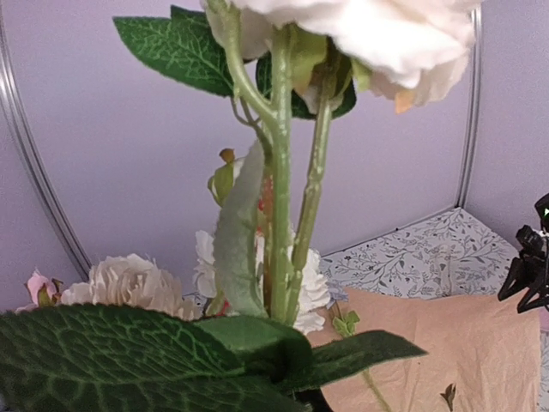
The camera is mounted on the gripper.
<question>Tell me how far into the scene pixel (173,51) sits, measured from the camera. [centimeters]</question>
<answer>7.1</answer>
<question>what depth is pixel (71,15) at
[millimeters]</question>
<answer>379</answer>
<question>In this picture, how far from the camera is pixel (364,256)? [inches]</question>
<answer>31.2</answer>
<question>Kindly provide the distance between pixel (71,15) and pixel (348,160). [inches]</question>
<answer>27.8</answer>
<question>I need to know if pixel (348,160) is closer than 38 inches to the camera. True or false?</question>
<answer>True</answer>
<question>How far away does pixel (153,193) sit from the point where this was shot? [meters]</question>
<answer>0.604</answer>
